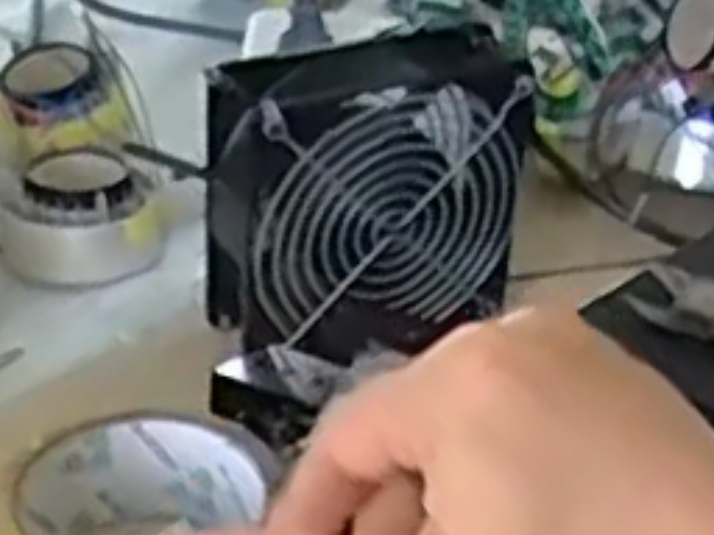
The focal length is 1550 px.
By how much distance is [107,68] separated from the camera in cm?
74.7

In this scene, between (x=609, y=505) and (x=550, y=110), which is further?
(x=550, y=110)

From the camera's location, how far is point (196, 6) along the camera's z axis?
921 millimetres

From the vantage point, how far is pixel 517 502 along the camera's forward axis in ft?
1.029

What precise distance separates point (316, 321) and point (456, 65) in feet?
0.364

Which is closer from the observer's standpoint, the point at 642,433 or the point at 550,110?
the point at 642,433

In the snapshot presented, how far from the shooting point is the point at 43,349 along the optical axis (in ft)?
2.136

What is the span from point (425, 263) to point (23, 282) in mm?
178

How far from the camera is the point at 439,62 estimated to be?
590 mm

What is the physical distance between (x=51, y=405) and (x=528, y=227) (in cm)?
23.9

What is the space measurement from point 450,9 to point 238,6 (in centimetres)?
22.6

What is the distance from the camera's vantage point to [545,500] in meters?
0.313

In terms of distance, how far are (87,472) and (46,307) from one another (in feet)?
0.521

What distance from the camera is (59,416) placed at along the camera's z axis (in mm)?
589

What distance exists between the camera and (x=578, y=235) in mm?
699

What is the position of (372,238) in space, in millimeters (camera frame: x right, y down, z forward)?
(6, -11, 591)

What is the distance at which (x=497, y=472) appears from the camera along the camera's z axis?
1.035 feet

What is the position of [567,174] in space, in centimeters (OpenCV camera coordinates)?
(9.6, -4.2, 70.2)

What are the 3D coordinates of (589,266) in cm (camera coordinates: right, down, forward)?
(10.5, -0.1, 69.1)

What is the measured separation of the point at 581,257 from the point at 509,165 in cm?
11.3
